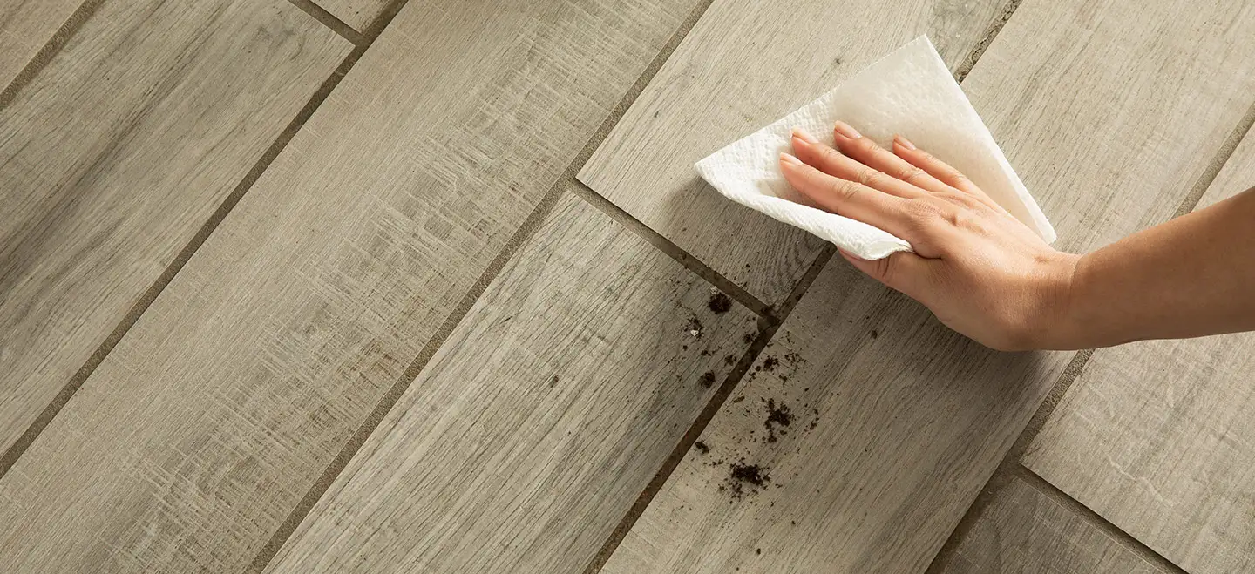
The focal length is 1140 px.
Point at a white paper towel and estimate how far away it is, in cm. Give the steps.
Position in the image: (878, 117)
Opposite edges: (698, 172), (989, 134)
Span in the image = sqrt((989 - 698)^2 + (172 - 134)^2) = 293 px
Actual span: about 16.0 cm
Distance = focal length * actual span / span in the image = 1140 * 16.0 / 293 = 62.3 cm
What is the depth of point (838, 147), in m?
0.635
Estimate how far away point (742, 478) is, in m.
0.621
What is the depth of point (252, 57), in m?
0.665
